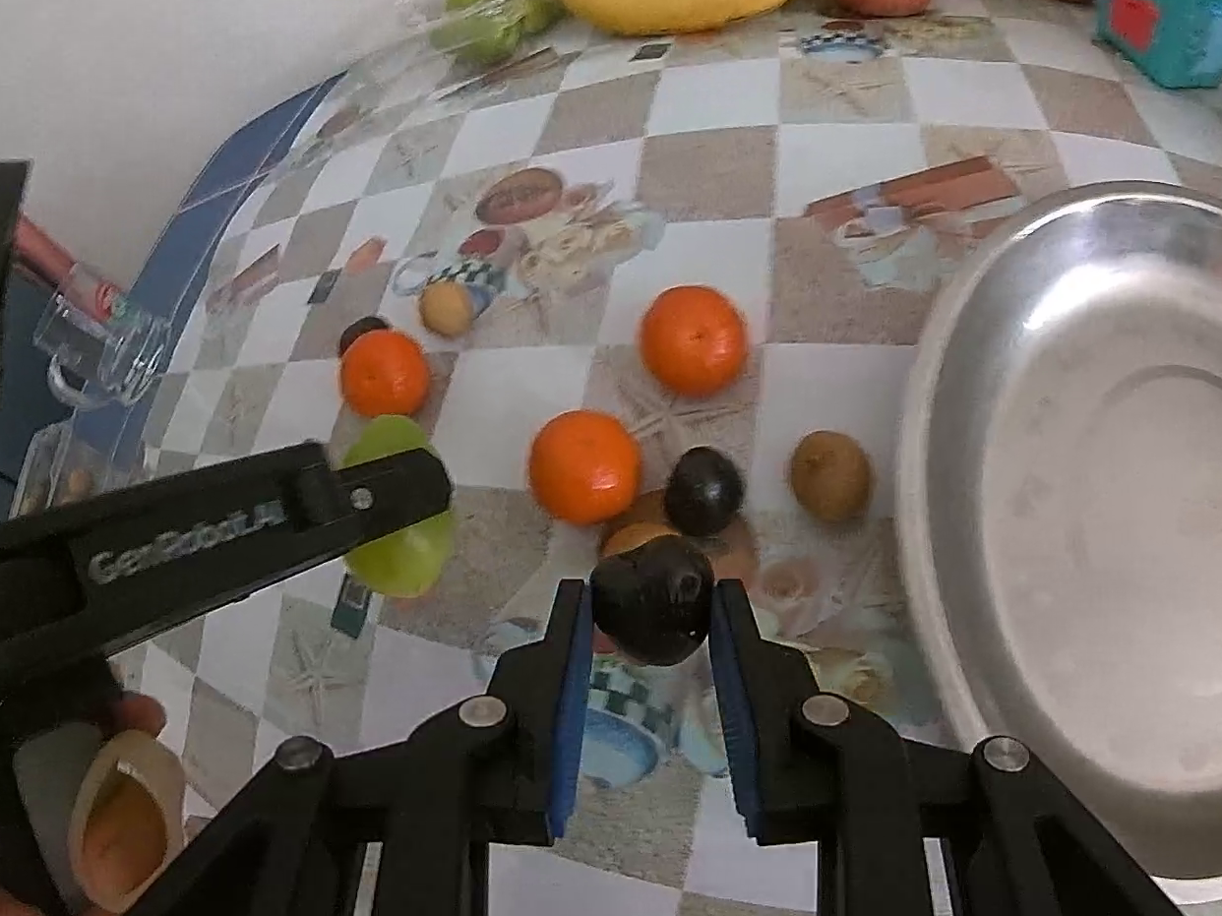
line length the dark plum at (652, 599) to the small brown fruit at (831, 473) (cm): 6.9
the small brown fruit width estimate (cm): 2.5
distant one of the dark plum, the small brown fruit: small brown fruit
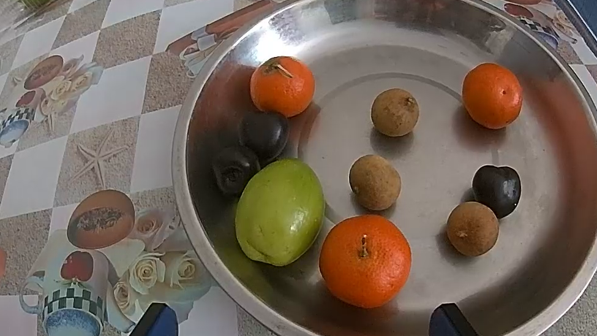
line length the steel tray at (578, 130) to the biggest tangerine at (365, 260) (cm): 14.7
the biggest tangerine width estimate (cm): 3.9
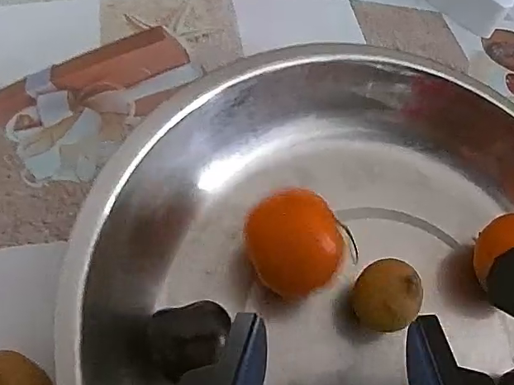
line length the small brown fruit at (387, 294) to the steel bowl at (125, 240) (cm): 9.0
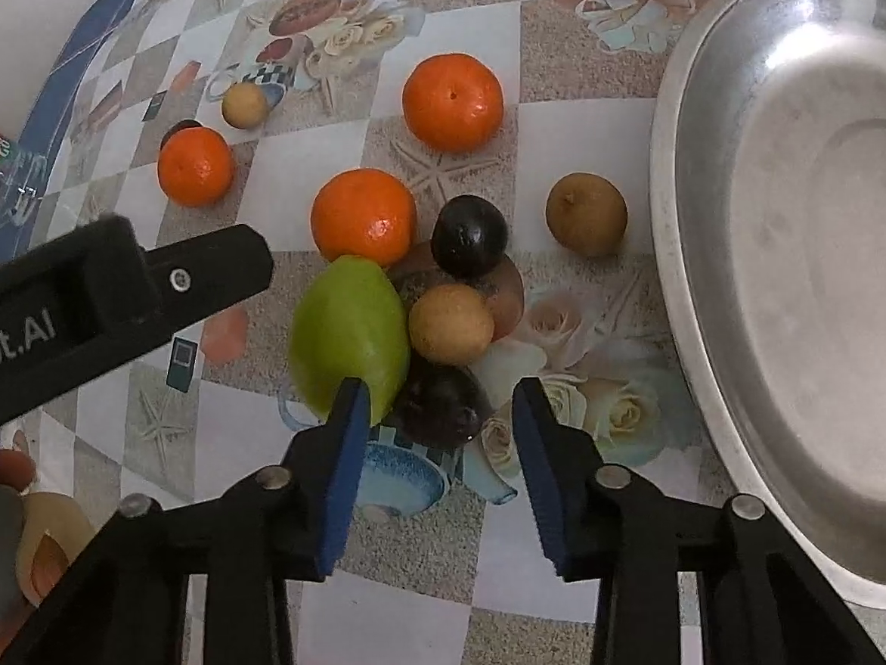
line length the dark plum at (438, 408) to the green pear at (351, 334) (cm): 3.2
